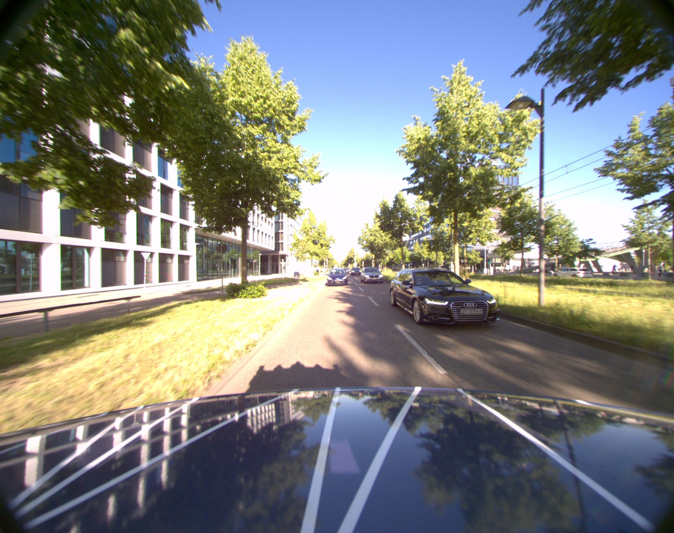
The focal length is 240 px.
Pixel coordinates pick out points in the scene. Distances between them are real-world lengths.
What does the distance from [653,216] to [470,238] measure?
15.7 m

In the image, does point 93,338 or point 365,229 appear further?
point 365,229

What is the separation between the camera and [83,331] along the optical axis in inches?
248

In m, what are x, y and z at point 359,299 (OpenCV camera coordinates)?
(1.07, 1.54, 12.12)

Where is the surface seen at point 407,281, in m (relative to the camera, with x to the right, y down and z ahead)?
(2.59, 0.47, 8.80)

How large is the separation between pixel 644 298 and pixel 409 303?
39.1ft

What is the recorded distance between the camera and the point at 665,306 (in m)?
8.31

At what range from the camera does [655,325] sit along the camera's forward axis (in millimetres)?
4814

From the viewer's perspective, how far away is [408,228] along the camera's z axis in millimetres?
21287

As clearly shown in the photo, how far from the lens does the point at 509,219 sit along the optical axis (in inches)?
879

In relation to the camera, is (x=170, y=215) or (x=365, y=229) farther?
(x=365, y=229)

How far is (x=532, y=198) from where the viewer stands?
2211cm

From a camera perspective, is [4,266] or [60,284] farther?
[60,284]

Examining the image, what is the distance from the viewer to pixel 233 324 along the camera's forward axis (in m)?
6.78

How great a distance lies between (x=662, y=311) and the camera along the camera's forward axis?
7.48 m

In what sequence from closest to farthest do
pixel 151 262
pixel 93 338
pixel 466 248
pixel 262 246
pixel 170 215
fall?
pixel 93 338
pixel 151 262
pixel 170 215
pixel 466 248
pixel 262 246

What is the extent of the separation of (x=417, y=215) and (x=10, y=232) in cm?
2560

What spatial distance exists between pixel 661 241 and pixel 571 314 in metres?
29.5

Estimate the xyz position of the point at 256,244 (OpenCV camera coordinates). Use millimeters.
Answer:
(-16946, -5136, 48781)

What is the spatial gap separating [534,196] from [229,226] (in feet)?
85.3

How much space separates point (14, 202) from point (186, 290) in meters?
10.1

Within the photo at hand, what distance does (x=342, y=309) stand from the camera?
938cm

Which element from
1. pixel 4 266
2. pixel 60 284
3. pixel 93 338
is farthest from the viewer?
pixel 60 284
